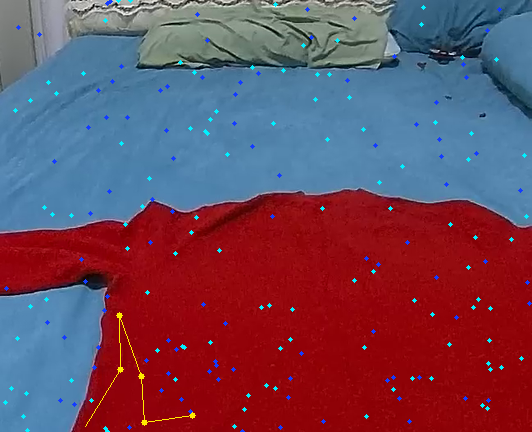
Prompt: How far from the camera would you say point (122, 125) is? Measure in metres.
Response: 1.062m

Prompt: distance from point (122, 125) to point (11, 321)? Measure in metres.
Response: 0.589m

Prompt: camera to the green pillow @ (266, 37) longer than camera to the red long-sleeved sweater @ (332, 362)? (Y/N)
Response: Y

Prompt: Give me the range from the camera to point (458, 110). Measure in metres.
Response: 1.214m

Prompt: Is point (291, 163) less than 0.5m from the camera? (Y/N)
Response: N

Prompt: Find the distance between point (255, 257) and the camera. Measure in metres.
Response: 0.640m

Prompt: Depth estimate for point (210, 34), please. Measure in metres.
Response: 1.528m

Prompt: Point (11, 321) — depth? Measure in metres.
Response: 0.533m

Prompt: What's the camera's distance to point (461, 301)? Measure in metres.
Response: 0.573m

